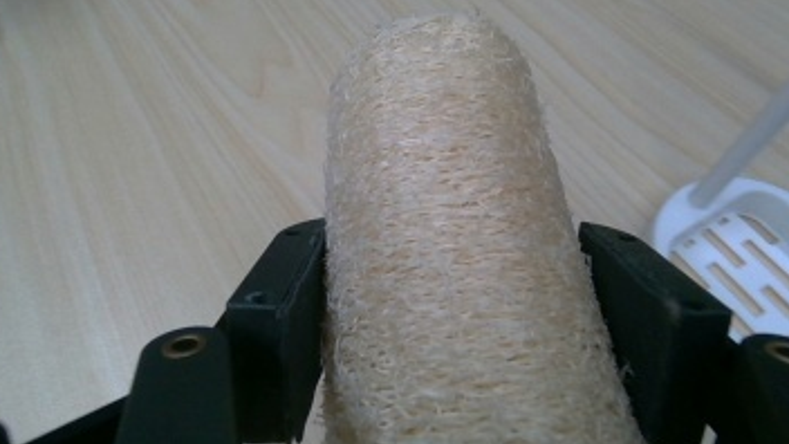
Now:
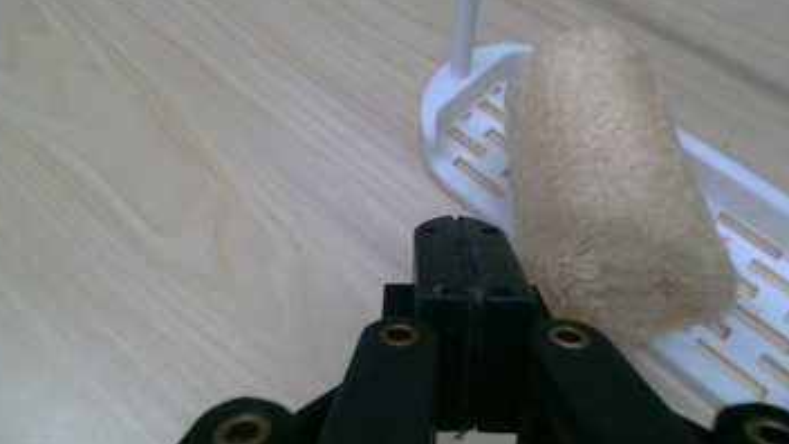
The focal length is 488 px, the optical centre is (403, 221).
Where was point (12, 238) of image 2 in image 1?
[244, 262]
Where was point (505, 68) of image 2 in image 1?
[741, 202]
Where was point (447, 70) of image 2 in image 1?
[685, 193]
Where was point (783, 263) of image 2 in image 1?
out of view
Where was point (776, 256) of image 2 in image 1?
out of view
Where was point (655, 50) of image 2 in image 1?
out of view
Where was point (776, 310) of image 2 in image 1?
out of view
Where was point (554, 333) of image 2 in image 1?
on the gripper
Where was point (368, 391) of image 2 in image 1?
on the gripper
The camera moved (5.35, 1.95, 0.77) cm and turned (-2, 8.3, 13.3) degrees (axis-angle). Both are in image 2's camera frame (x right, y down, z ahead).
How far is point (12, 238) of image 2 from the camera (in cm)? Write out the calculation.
In image 1: (244, 262)
Lens distortion: small
Without the rotation = (244, 262) rotated by (2, -8.3, -13.3) degrees = (176, 293)
Parallax in x = 176 - 12 = 164 px
Pixels from centre = 176 - 403 = -227 px
Depth = (focal length × move right - pixels from centre × move ahead) / parallax = (488 × 5.35 - (-227) × 0.77) / 164 = (2610.8 - (-174.79)) / 164 = 2785.59 / 164 = 17.0 cm
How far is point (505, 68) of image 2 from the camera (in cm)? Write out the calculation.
In image 1: (741, 202)
Lens distortion: small
Without the rotation = (741, 202) rotated by (2, -8.3, -13.3) degrees = (633, 124)
Parallax in x = 633 - 505 = 128 px
Pixels from centre = 633 - 403 = 230 px
Depth = (focal length × move right - pixels from centre × move ahead) / parallax = (488 × 5.35 - 230 × 0.77) / 128 = (2610.8 - 177.1) / 128 = 2433.7 / 128 = 19.0 cm
